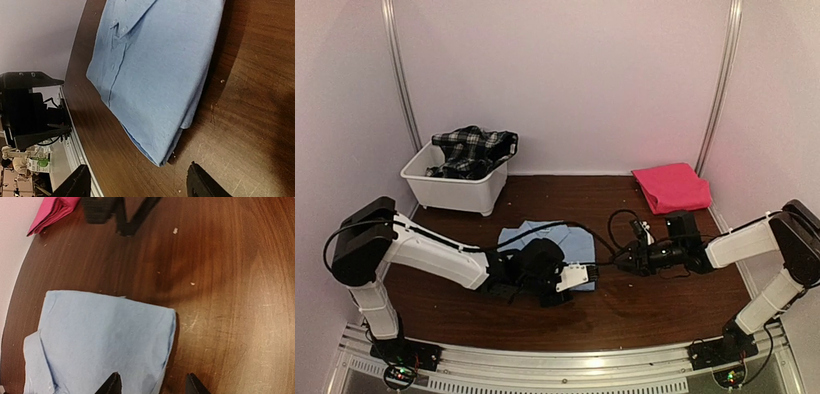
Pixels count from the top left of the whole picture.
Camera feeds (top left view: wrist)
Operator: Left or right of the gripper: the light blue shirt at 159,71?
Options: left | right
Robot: right
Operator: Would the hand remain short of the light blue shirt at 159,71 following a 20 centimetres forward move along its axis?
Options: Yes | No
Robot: No
